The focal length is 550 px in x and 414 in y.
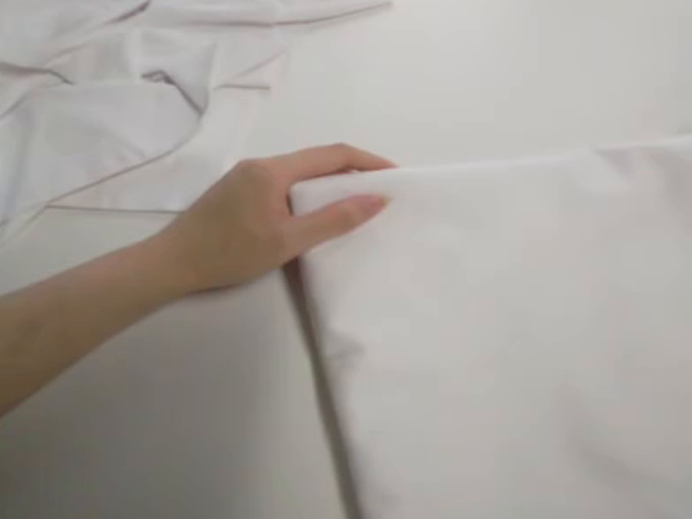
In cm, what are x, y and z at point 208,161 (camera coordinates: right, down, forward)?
(-8.7, -8.0, 33.7)

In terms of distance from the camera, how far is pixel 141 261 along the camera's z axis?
243mm

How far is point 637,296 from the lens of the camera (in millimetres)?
275

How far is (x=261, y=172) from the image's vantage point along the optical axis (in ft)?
0.83

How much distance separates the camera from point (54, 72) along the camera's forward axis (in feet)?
1.11

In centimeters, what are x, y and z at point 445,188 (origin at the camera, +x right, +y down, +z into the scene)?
(5.1, -4.9, 28.6)

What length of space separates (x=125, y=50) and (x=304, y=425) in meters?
0.32

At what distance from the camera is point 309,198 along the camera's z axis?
271mm

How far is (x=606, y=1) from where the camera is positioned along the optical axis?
0.46 metres

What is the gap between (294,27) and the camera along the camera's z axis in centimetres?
39.7

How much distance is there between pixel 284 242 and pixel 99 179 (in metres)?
0.14

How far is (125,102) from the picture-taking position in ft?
1.09

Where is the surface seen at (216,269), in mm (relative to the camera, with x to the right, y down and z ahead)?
(-57, 5, 250)

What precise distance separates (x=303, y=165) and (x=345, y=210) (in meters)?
0.04

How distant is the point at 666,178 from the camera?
0.30 m
